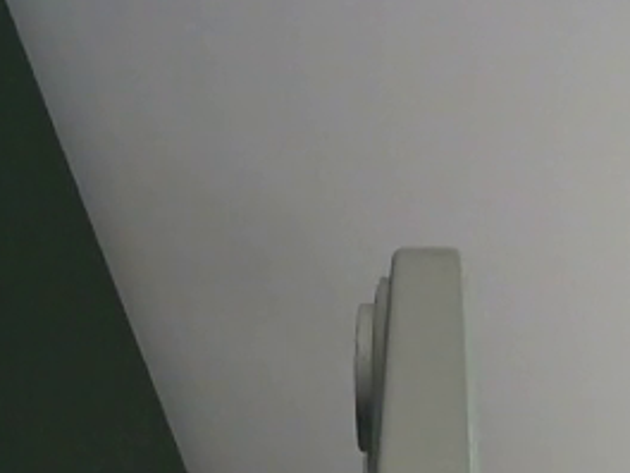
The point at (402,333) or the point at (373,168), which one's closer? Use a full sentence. The nearer to the camera, of the point at (373,168) and the point at (402,333), is the point at (402,333).
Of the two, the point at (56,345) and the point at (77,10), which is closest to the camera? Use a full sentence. Comparing how far the point at (56,345) and the point at (77,10) are from the camera, the nearer is the point at (56,345).
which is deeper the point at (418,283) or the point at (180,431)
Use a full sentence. Seen from the camera, of the point at (418,283) and the point at (180,431) the further one is the point at (180,431).
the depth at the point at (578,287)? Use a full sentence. Along the camera's viewing axis, the point at (578,287) is 71.6cm out.
